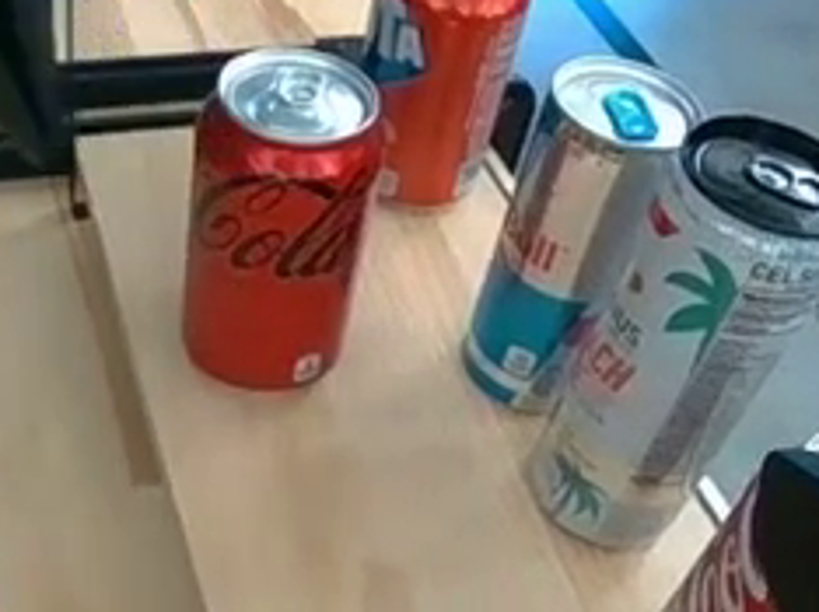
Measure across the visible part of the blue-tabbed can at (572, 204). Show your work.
Real size: about 13.6 cm
Endpoints: (479, 386), (642, 69)
Size in the image = sqrt((642 - 479)^2 + (386 - 69)^2) = 356 px
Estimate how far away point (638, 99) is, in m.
0.38
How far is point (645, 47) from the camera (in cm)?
236.4
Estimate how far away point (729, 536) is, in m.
0.31
